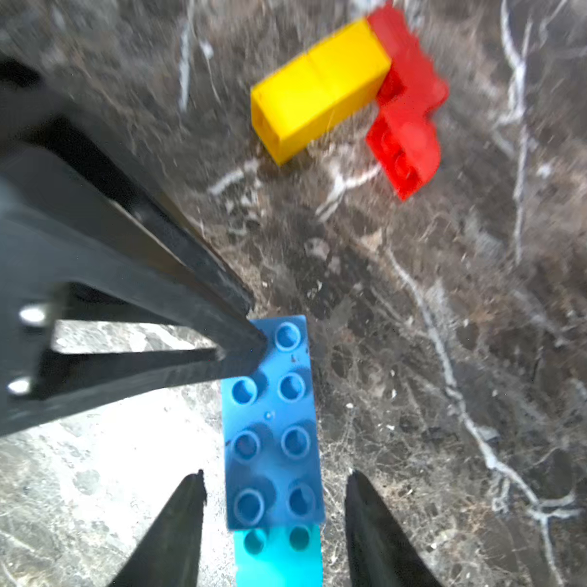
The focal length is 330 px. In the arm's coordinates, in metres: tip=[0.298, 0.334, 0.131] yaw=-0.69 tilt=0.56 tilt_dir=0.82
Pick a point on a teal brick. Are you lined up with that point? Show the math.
Teal brick: at (279, 558)
Spot straight below the gripper: (269, 477)
Error right in the image ≈ 0.003 m
Error up in the image ≈ -0.022 m
Image right, in the arm's axes = (cos(yaw), sin(yaw)) = (cos(-0.69), sin(-0.69)) = (0.771, -0.637)
Image up, in the arm's axes = (-sin(yaw), cos(yaw)) = (0.637, 0.771)
Move = error right · image right + error up · image up = 0.003 · (0.771, -0.637) + (-0.022) · (0.637, 0.771) = (-0.012, -0.019) m
New position = tip + move = (0.298, 0.334) + (-0.012, -0.019) = (0.286, 0.315) m
Length of the move = √((-0.012)² + (-0.019)²) = 0.022 m
Lined up (within 0.02 m)? 0.022 ≥ 0.02, so no
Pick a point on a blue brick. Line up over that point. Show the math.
Blue brick: at (270, 421)
Spot straight below the gripper: (269, 477)
Error right in the image ≈ 0.000 m
Error up in the image ≈ 0.016 m
Image right, in the arm's axes = (cos(yaw), sin(yaw)) = (cos(-0.69), sin(-0.69)) = (0.771, -0.637)
Image up, in the arm's axes = (-sin(yaw), cos(yaw)) = (0.637, 0.771)
Move = error right · image right + error up · image up = 0.000 · (0.771, -0.637) + 0.016 · (0.637, 0.771) = (0.010, 0.012) m
New position = tip + move = (0.298, 0.334) + (0.010, 0.012) = (0.308, 0.346) m
Length of the move = √(0.010² + 0.012²) = 0.016 m
Lined up before moving (within 0.02 m)? 0.016 < 0.02, so yes
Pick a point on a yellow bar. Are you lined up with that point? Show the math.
Yellow bar: at (317, 92)
Spot straight below the gripper: (269, 477)
Error right in the image ≈ 0.028 m
Error up in the image ≈ 0.171 m
Image right, in the arm's axes = (cos(yaw), sin(yaw)) = (cos(-0.69), sin(-0.69)) = (0.771, -0.637)
Image up, in the arm's axes = (-sin(yaw), cos(yaw)) = (0.637, 0.771)
Move = error right · image right + error up · image up = 0.028 · (0.771, -0.637) + 0.171 · (0.637, 0.771) = (0.131, 0.114) m
New position = tip + move = (0.298, 0.334) + (0.131, 0.114) = (0.429, 0.448) m
Length of the move = √(0.131² + 0.114²) = 0.174 m
Lined up (within 0.02 m)? 0.174 ≥ 0.02, so no
